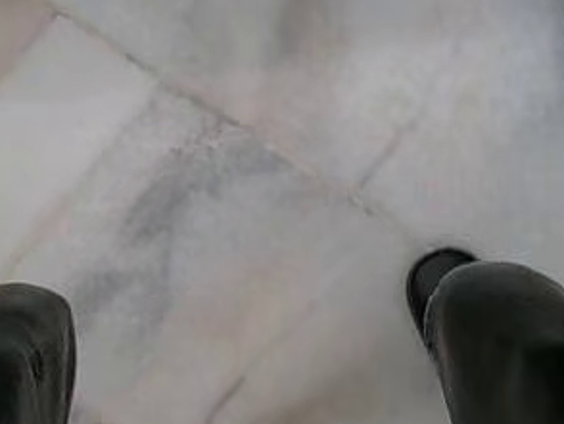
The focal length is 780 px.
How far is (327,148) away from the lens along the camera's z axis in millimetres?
637

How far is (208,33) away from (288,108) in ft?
0.30

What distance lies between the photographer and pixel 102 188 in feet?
2.15

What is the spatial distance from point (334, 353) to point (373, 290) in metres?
0.06

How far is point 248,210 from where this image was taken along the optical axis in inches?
25.30

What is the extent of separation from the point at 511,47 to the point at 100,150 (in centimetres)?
33.5

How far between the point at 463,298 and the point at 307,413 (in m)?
0.56

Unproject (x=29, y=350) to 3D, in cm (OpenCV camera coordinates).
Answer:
(-2.6, 1.4, 7.7)

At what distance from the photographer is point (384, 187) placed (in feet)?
2.08

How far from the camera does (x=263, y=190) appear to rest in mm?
641

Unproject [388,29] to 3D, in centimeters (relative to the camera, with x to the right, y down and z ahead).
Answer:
(8.2, -14.1, 63.5)

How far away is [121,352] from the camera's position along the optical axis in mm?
651

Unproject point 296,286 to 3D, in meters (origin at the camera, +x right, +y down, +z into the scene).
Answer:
(0.011, 0.061, 0.638)

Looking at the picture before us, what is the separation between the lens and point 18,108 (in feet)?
2.17

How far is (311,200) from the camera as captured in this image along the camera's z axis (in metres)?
0.64

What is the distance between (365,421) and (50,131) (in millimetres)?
355

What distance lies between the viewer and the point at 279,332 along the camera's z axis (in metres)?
0.64
